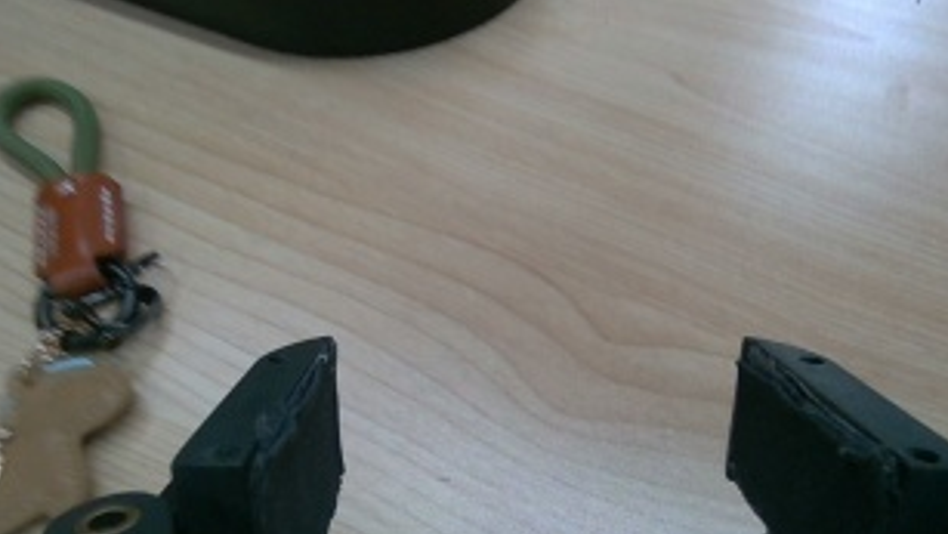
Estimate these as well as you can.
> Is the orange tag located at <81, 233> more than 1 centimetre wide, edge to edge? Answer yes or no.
yes
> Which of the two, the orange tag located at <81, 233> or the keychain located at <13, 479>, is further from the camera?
the orange tag
